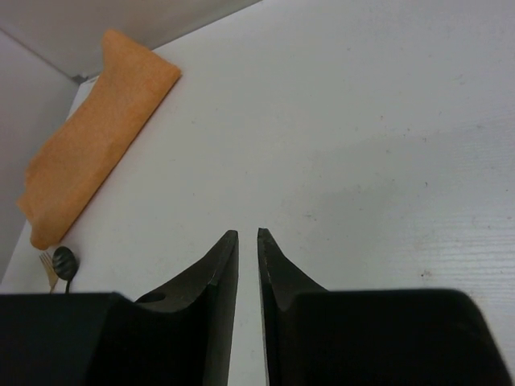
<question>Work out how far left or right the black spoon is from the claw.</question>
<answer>28.9 centimetres to the left</answer>
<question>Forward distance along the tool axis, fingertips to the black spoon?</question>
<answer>~14.9 centimetres</answer>
